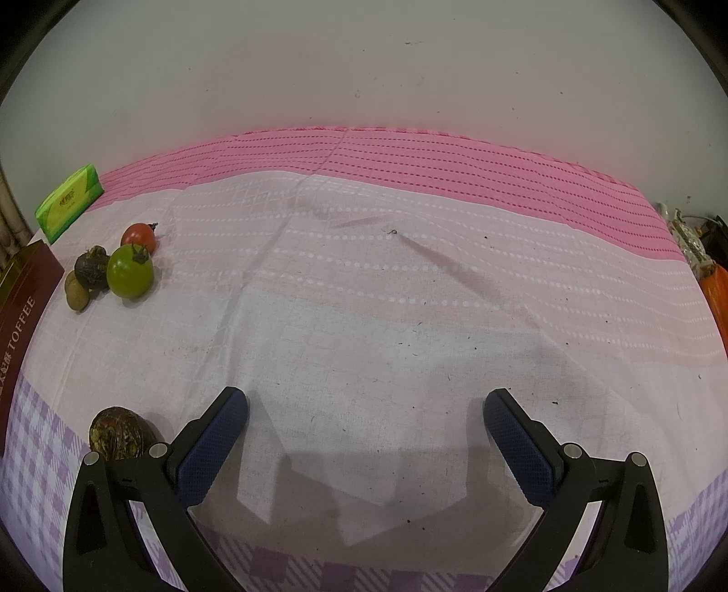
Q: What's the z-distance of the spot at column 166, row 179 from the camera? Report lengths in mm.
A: approx. 254 mm
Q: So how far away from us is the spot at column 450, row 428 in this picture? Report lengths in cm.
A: approx. 10 cm
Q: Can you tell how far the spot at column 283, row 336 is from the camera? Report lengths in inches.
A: approx. 5 in
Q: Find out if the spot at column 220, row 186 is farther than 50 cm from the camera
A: no
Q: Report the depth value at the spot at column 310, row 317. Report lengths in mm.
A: approx. 132 mm
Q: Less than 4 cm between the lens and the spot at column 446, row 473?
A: no
